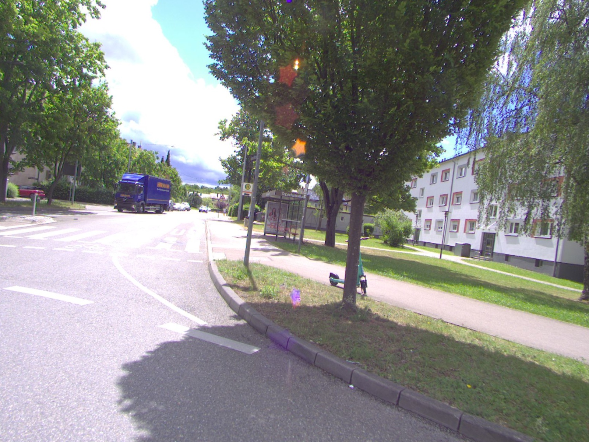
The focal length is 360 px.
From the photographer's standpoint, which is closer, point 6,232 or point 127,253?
point 127,253

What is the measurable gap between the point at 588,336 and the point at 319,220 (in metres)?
45.5

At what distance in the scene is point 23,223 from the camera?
49.9 ft

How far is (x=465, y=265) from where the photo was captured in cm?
2419

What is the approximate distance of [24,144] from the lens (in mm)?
23569

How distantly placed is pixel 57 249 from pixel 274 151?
1346cm

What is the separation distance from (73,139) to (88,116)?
3150 mm

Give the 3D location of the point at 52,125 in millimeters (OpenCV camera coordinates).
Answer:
(-15575, -5937, 23059)

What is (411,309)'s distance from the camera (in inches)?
284

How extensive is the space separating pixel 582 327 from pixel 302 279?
5.79 m

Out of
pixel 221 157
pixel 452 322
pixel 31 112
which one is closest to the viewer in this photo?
pixel 452 322

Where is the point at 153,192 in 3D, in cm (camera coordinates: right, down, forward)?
(-1559, -300, 3971)

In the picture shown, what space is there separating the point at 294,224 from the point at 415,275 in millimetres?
10914

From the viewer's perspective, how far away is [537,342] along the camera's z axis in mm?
5975

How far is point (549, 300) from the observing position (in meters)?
11.8

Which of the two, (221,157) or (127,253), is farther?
(221,157)

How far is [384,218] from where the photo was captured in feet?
123

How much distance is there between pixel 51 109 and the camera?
25.6 metres

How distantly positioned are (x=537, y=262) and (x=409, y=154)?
26504mm

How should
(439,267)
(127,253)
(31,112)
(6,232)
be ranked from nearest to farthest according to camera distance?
(127,253) → (6,232) → (439,267) → (31,112)

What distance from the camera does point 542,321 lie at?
24.5ft

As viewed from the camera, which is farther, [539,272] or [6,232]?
[539,272]

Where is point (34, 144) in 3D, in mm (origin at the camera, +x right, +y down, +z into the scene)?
(-17917, -5082, 24577)
